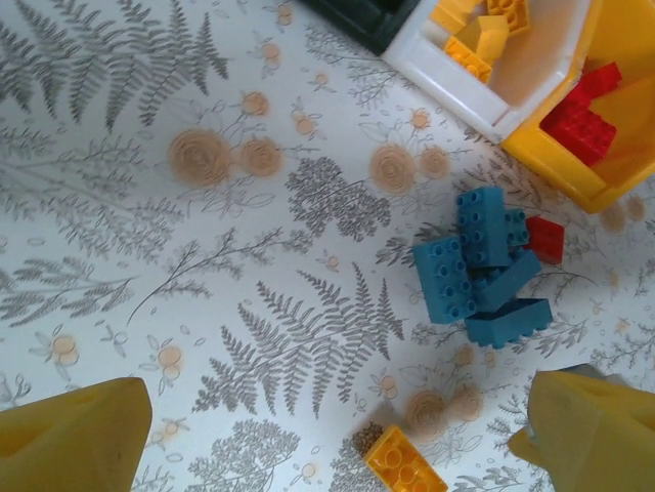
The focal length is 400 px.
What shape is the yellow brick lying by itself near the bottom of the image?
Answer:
Rectangular, with round studs on top
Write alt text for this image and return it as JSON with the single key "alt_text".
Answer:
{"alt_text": "Overhead view of colourful toy bricks and sorting containers on a botanical-print surface"}
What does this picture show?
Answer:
Toy building bricks lie on a white surface printed with ferns and flowers, with open containers at the top right and two yellow gripper fingers at the bottom corners.
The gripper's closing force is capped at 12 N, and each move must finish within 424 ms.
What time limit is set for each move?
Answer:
Each move must finish within 424 ms.
Tell me which of point (303, 470) and point (609, 182) sits nearer to the lens.
Answer:
Of point (303, 470) and point (609, 182), the one in front from the camera's view is point (303, 470).
